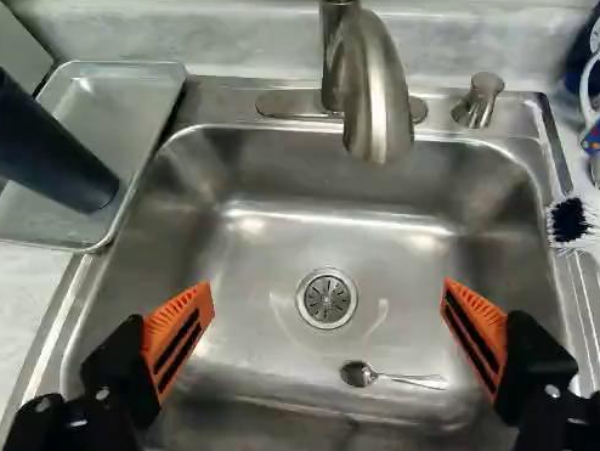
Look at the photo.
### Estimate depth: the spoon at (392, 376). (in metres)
0.469 m

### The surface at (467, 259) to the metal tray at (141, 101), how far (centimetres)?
61.3 cm

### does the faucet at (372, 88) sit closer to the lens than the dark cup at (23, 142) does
yep

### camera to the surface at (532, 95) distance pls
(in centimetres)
41.3 cm

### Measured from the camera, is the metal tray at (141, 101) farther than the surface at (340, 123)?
yep

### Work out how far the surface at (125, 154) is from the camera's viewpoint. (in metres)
0.450 m

